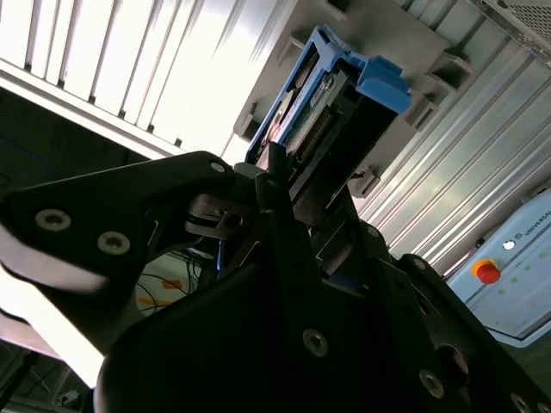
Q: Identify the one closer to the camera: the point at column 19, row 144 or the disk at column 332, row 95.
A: the disk at column 332, row 95
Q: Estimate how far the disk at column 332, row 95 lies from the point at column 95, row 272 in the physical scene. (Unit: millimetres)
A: 104 millimetres
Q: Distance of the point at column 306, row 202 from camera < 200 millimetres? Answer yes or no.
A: yes
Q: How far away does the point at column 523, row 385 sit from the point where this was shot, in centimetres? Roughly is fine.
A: 9 centimetres
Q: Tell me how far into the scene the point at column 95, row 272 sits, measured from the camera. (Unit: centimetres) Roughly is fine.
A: 6 centimetres
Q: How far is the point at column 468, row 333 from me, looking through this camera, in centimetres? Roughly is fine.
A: 10 centimetres
